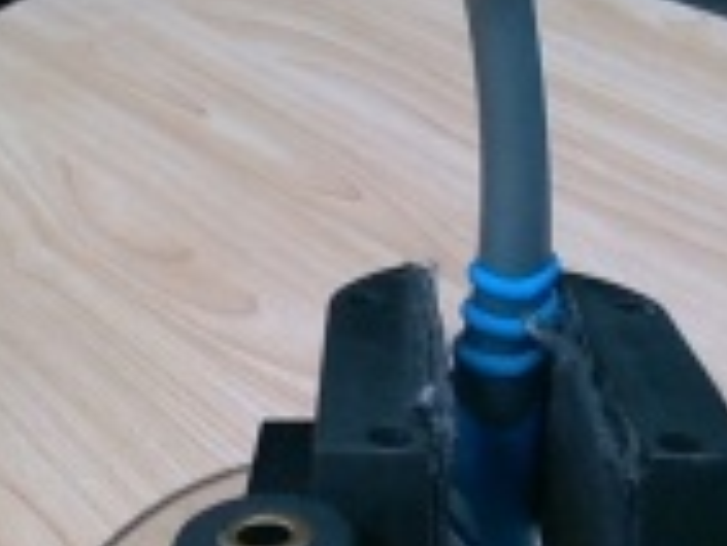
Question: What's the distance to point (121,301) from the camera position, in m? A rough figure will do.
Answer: around 0.39 m

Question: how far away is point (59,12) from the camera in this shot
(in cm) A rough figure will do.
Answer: around 57 cm

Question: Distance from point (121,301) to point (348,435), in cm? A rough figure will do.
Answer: around 32 cm

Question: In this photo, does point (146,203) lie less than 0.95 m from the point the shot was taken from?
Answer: yes

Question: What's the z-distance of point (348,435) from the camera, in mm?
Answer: around 79 mm

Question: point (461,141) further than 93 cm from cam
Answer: no

